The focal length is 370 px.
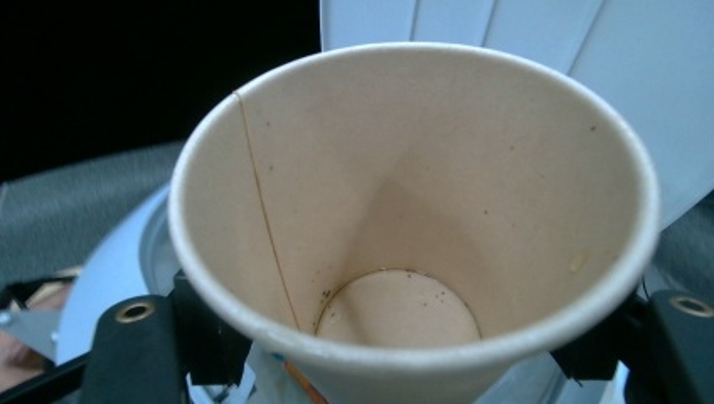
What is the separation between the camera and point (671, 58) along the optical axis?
10.1 cm

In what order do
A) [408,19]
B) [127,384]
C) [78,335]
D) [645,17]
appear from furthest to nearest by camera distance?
[408,19], [78,335], [645,17], [127,384]

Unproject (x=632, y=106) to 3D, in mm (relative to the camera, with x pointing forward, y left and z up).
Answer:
(112, -85, 29)

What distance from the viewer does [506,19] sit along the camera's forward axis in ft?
0.420

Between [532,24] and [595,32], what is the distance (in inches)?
0.77

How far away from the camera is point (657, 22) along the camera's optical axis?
0.100 m

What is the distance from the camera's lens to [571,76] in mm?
121

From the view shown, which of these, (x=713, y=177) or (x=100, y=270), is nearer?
(x=713, y=177)

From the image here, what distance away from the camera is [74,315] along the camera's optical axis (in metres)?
0.136

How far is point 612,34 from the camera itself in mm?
108

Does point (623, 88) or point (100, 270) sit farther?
point (100, 270)

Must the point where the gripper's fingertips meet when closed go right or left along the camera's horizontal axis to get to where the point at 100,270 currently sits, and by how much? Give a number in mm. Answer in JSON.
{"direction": "left", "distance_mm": 113}

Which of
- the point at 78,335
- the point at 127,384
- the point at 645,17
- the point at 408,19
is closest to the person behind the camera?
the point at 127,384

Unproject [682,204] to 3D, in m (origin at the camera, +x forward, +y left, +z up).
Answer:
(0.112, -0.100, -0.001)

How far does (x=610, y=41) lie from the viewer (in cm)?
10.9

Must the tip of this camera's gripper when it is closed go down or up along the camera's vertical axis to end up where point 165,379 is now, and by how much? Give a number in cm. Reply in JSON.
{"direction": "down", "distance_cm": 1.8}

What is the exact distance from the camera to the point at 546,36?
12.1cm

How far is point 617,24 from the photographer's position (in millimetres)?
106

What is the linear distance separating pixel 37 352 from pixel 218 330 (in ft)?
0.931

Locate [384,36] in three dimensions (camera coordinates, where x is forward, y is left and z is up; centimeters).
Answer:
(16.7, -1.3, 7.6)

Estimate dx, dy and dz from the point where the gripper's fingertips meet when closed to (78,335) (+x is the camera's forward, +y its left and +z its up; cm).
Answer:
(1.7, 10.8, -4.1)

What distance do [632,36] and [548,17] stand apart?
0.082 ft

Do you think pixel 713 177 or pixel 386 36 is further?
pixel 386 36

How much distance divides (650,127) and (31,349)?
36.9cm

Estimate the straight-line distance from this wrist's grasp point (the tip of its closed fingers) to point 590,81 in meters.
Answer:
0.081

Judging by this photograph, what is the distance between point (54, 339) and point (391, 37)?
11.01 inches
